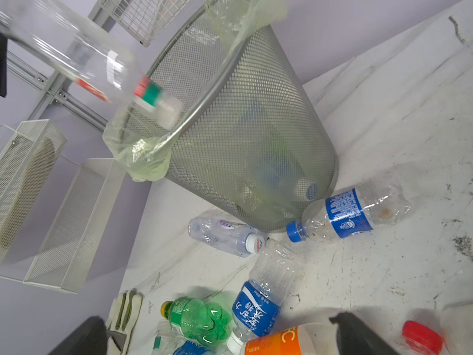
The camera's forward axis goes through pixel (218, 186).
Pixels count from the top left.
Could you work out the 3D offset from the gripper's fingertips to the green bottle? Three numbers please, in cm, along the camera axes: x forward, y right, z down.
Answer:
(32.0, -3.1, 16.0)
